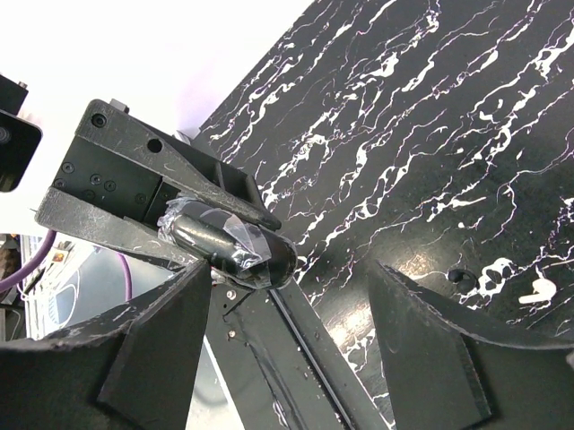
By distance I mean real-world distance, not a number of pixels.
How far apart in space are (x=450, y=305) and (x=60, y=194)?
18.9cm

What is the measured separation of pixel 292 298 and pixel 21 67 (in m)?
0.54

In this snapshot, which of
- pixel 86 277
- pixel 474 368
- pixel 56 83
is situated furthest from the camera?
pixel 86 277

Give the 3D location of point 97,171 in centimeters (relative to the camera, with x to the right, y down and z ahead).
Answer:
(-10.9, -2.7, 19.7)

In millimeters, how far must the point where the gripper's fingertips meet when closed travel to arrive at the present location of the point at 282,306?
336

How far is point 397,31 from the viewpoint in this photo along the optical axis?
1.657ft

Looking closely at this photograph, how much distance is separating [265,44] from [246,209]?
58.7cm

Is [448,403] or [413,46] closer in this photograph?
[448,403]

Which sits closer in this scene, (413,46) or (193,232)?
(193,232)

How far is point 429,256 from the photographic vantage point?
1.273 ft

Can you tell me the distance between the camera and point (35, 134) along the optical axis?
19.2cm

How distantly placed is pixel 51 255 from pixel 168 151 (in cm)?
85.4

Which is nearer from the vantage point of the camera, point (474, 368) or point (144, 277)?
point (474, 368)

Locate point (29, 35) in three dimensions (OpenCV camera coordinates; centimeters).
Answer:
(-38.2, -26.9, 50.9)

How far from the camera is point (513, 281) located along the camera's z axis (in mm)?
339

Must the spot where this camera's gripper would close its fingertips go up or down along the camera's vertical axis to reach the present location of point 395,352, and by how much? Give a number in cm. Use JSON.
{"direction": "down", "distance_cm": 2.1}

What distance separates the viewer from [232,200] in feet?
0.56

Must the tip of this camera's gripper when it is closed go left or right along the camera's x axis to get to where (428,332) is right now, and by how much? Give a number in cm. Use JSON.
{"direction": "right", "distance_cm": 3.4}

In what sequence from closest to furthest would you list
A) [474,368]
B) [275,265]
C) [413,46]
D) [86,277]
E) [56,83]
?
[474,368] < [275,265] < [413,46] < [56,83] < [86,277]

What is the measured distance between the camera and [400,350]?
10.1 cm

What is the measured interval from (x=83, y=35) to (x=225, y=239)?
1.886 ft

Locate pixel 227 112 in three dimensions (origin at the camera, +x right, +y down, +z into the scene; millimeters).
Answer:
(-119, -200, 658)

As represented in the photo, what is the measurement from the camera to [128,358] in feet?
0.24

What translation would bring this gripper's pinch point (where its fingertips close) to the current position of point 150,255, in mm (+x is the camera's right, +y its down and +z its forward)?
(-69, -1, 28)

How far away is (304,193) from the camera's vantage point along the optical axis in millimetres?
506

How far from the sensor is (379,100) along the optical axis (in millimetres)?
485

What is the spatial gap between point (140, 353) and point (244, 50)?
688 mm
